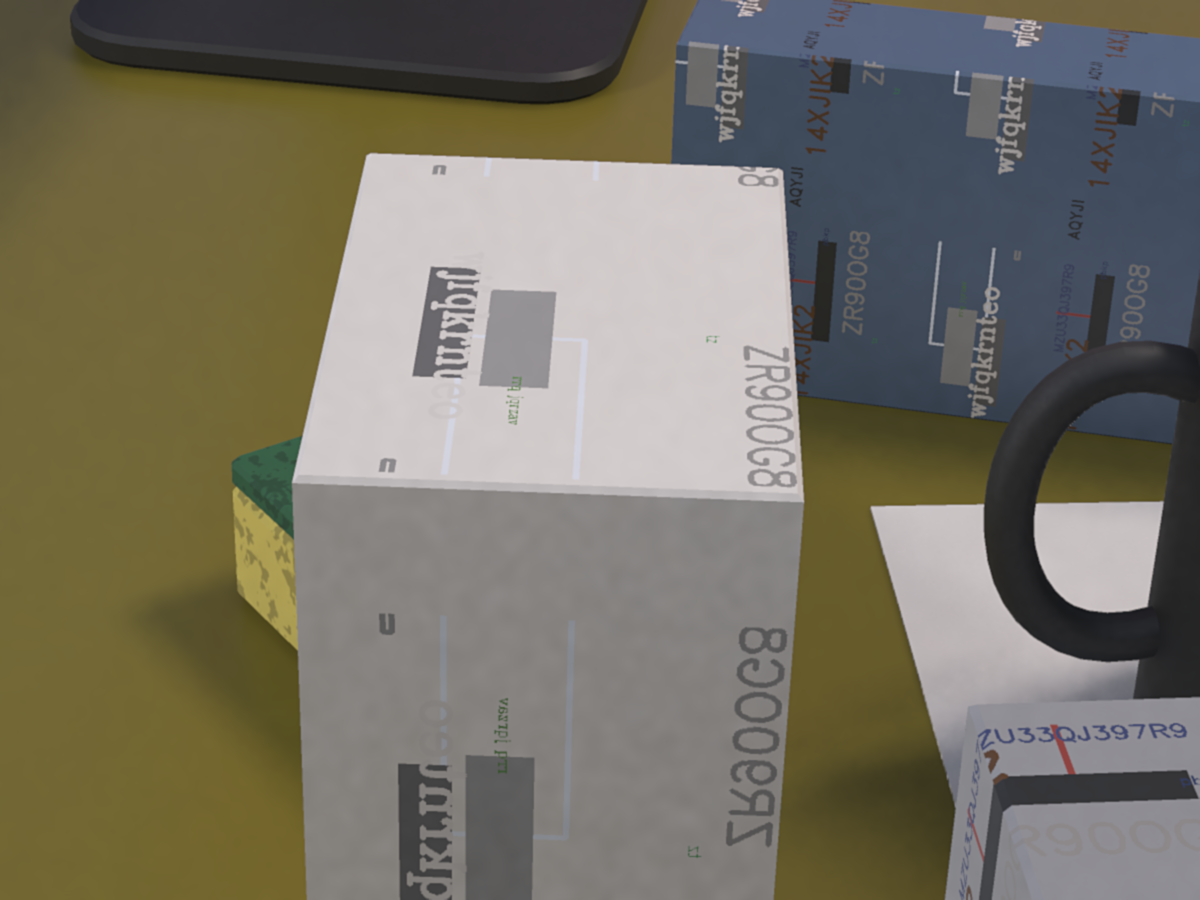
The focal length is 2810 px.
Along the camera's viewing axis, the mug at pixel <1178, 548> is 54.3cm out.
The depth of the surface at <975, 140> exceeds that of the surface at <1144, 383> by 11.9cm.
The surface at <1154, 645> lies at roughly 55.7cm from the camera.
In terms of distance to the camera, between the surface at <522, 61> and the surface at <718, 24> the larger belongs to the surface at <522, 61>.
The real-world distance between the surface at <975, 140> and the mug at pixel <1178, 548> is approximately 13.8cm.
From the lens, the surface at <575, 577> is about 36.7cm away.
